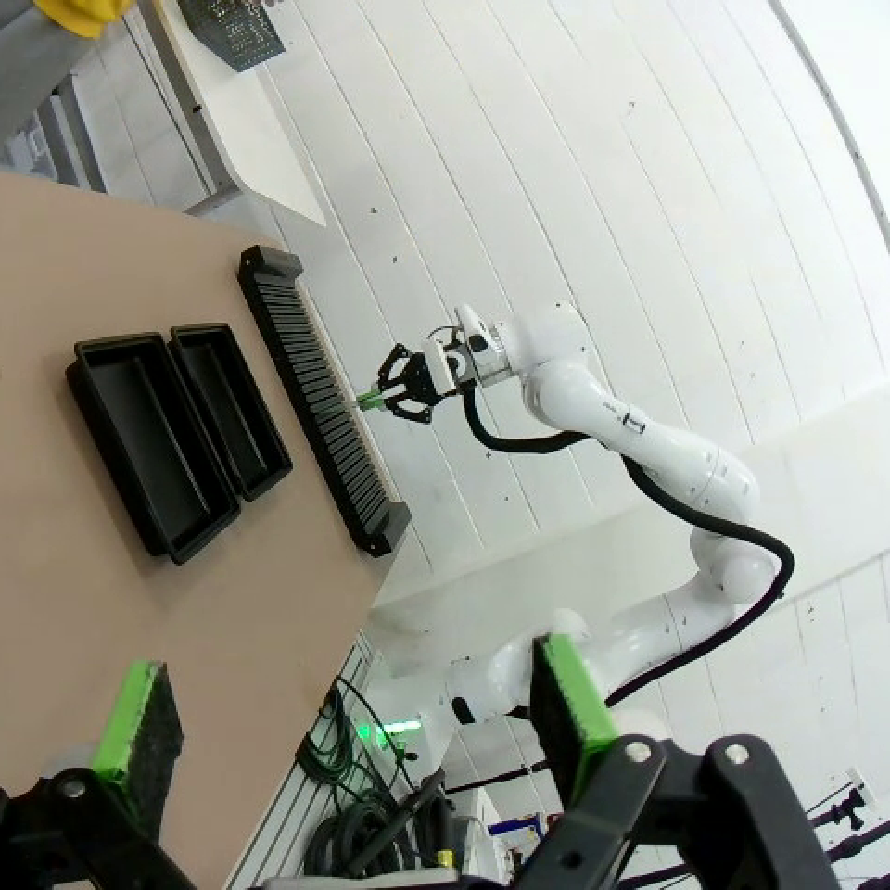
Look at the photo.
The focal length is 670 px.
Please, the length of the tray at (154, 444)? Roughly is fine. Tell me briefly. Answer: Measured end to end, the tray at (154, 444) is approximately 19 cm.
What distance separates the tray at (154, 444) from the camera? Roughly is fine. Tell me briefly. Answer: The tray at (154, 444) lies at roughly 57 cm from the camera.
